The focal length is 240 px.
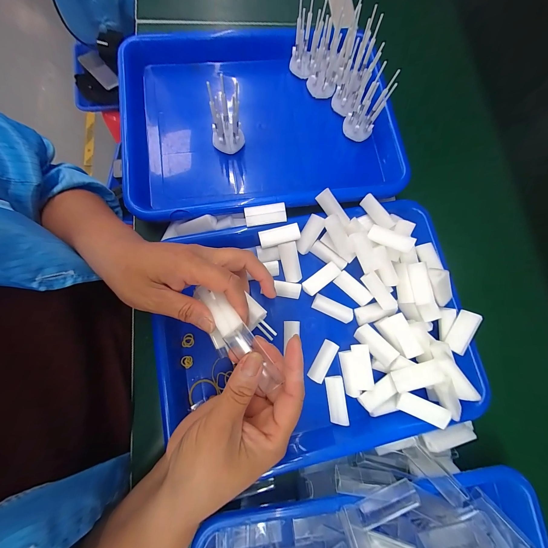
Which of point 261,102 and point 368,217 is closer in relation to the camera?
point 368,217

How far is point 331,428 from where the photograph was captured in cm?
25.3

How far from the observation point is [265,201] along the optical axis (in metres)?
0.266

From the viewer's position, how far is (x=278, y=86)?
1.084 ft

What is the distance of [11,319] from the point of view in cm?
18.2

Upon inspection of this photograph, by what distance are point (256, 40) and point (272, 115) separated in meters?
0.106

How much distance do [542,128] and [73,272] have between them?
152.3 cm

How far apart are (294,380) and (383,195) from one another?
0.236m

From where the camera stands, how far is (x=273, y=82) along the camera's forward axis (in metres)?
0.333

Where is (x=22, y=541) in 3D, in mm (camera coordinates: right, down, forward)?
(-145, 155, 138)

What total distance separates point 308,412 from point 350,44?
17.21 inches

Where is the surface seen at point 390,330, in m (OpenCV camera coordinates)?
(0.127, 0.062, 0.259)

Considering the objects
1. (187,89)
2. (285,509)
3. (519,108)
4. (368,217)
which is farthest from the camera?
(519,108)

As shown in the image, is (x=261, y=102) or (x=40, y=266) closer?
(x=40, y=266)

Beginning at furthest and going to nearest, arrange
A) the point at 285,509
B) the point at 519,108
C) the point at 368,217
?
the point at 519,108, the point at 368,217, the point at 285,509

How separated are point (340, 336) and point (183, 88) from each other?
37.7 cm

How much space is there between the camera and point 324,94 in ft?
1.062

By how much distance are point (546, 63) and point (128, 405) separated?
4.647 feet

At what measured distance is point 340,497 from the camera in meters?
0.223

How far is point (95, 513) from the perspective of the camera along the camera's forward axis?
182 mm

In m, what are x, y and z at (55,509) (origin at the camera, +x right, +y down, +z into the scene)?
(-0.143, 0.154, 0.156)

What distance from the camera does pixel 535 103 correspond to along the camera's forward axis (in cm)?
84.4

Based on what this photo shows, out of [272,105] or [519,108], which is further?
[519,108]
